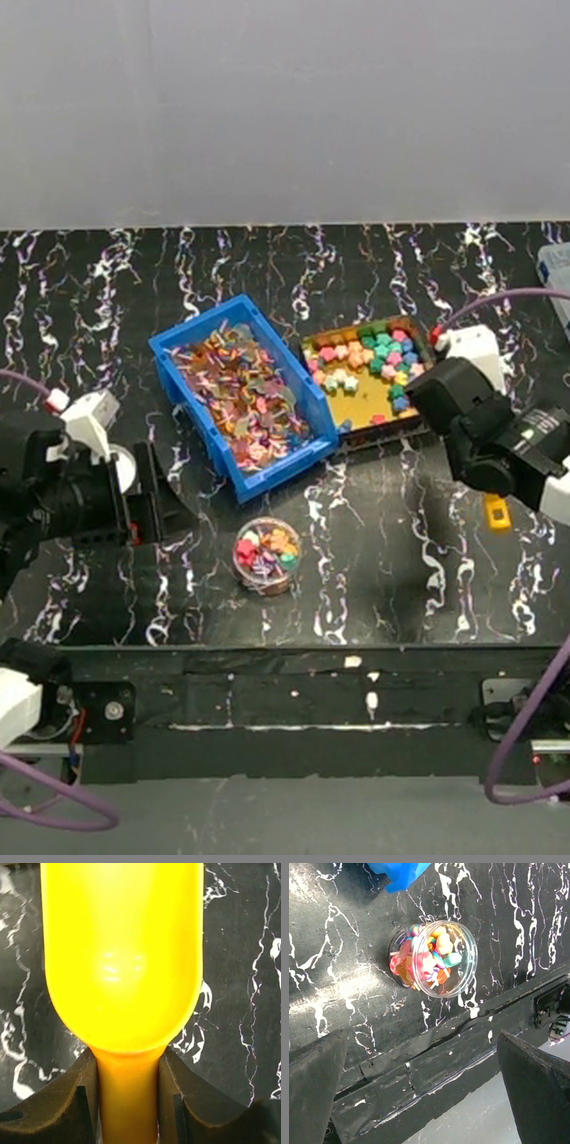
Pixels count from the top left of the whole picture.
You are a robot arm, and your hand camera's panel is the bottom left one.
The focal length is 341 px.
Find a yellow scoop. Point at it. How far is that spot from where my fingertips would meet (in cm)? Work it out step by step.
Where the fingertips would meet: at (129, 1053), depth: about 14.9 cm
Yellow scoop: at (122, 936), depth: about 14.2 cm
Ahead = object depth - fingertip depth = 14.2 - 14.9 = -0.7 cm
Right of the fingertips: about -0.3 cm
Down from the fingertips: about -5.0 cm
Total distance = sqrt(ahead^2 + right^2 + down^2) = sqrt((-0.7)^2 + (-0.3)^2 + (-5.0)^2) = 5.1 cm
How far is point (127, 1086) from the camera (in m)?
0.123
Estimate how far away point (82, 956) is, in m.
0.138
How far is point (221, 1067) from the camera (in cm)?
34.1
